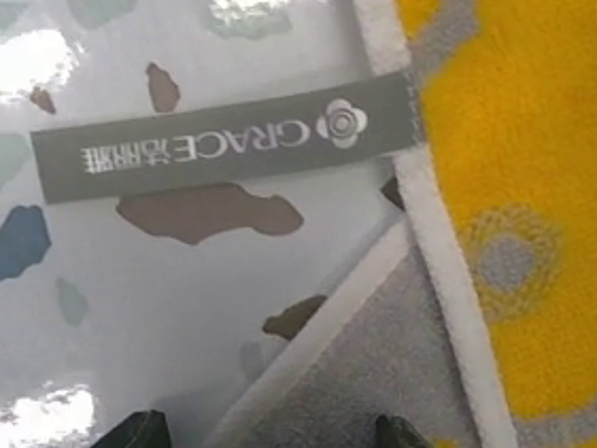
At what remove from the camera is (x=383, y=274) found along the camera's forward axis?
0.147m

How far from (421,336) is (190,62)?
0.205 ft

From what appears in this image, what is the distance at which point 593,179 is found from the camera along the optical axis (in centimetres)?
14.1

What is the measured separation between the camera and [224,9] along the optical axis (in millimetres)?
141

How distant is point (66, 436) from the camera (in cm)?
14.9

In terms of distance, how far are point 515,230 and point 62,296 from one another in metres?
0.080

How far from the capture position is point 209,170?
0.144m

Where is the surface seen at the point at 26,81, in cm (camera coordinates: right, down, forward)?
(-4.5, -2.3, 14.1)

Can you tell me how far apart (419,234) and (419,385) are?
0.093ft

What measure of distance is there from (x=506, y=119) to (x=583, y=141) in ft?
0.045

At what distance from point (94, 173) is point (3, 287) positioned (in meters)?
0.026

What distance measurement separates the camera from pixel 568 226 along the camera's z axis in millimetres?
142

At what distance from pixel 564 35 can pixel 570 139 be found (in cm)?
1.7

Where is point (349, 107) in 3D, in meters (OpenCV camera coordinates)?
(0.009, -0.020, 0.143)

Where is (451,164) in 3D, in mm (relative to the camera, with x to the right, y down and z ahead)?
(26, -10, 141)

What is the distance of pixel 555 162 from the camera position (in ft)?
0.461

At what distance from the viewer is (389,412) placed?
15.0cm

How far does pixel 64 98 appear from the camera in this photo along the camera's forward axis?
14.1 centimetres
